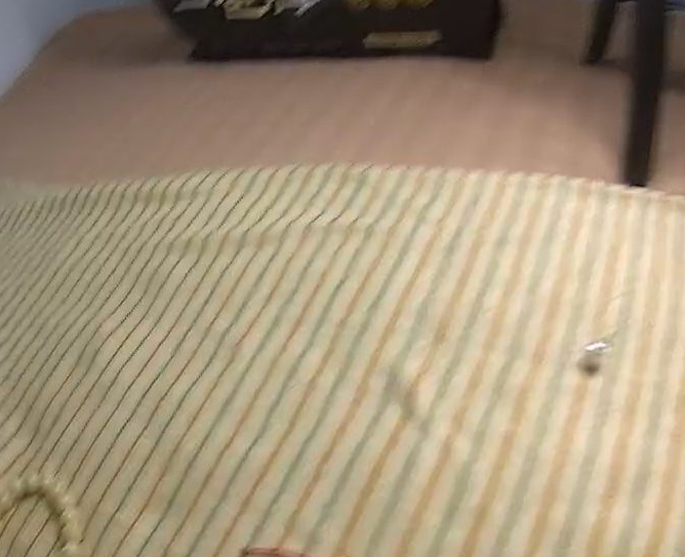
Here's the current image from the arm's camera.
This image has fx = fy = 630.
<question>Could you estimate how far the spot at (188,341) is from the camera in inches?</question>
<answer>10</answer>
<question>Does the camera see the spot at (371,374) at a greater distance than the spot at (358,36)?</question>
<answer>No.</answer>
<question>Where along the depth axis is the spot at (228,538), counting from the camera in inches?</question>
<answer>7</answer>
<question>Depth reading at the spot at (599,235) in inches?</question>
<answer>10</answer>
<question>For this image, determine the depth of the spot at (540,263). Answer in inches.</question>
<answer>10</answer>
<question>Say the depth of the spot at (487,282). Answer in inches.</question>
<answer>10</answer>
<question>How far from the spot at (371,374) is the spot at (188,341) in inches?</question>
<answer>3</answer>
